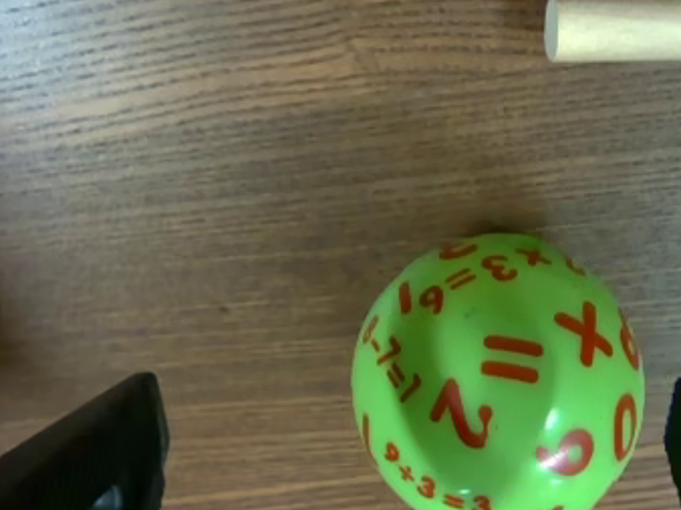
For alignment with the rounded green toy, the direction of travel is right.
